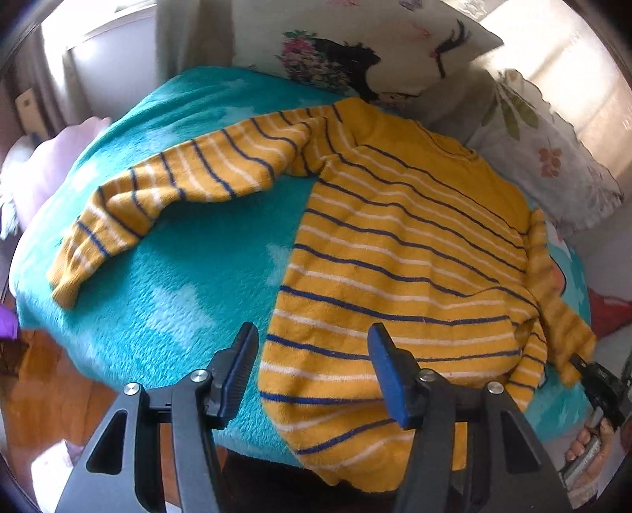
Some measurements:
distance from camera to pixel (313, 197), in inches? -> 8.9 in.
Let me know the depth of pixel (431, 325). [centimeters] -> 19.2 cm.
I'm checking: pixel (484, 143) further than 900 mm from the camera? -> No.
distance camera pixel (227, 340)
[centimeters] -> 16.7 cm.
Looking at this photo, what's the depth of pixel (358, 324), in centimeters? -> 18.7 cm.
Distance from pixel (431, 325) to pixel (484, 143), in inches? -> 17.1 in.
